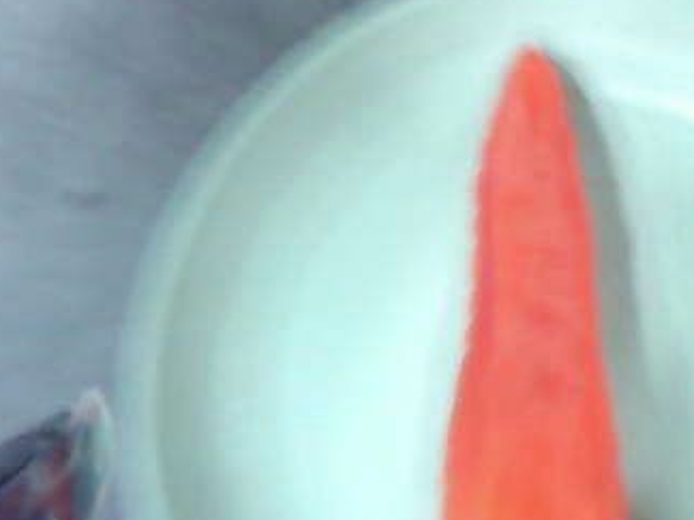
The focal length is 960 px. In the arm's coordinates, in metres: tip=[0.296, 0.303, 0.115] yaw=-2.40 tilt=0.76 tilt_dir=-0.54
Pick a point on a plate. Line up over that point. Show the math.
Plate: at (300, 352)
Spot straight below the gripper: (521, 475)
Gap right in the picture ≈ -0.063 m
Gap up in the picture ≈ 0.035 m
Picture right, in the arm's axes = (cos(yaw), sin(yaw)) = (cos(-2.40), sin(-2.40)) = (-0.737, -0.675)
Picture up, in the arm's axes = (-sin(yaw), cos(yaw)) = (0.675, -0.737)
Move = gap right × picture right + gap up × picture up = -0.063 × (-0.737, -0.675) + 0.035 × (0.675, -0.737) = (0.070, 0.017) m
Goal = tip + move = (0.296, 0.303) + (0.070, 0.017) = (0.366, 0.320) m
Length of the move = √(0.070² + 0.017²) = 0.072 m
Lined up already (within 0.02 m)? 0.072 ≥ 0.02, so no
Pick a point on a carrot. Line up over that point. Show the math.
Carrot: at (538, 373)
Spot straight below the gripper: (521, 475)
Gap right in the picture ≈ 0.003 m
Gap up in the picture ≈ 0.020 m
Picture right, in the arm's axes = (cos(yaw), sin(yaw)) = (cos(-2.40), sin(-2.40)) = (-0.737, -0.675)
Picture up, in the arm's axes = (-sin(yaw), cos(yaw)) = (0.675, -0.737)
Move = gap right × picture right + gap up × picture up = 0.003 × (-0.737, -0.675) + 0.020 × (0.675, -0.737) = (0.011, -0.017) m
Goal = tip + move = (0.296, 0.303) + (0.011, -0.017) = (0.307, 0.286) m
Length of the move = √(0.011² + (-0.017)²) = 0.02025 m
Lined up already (within 0.02 m)? 0.02025 ≥ 0.02, so no
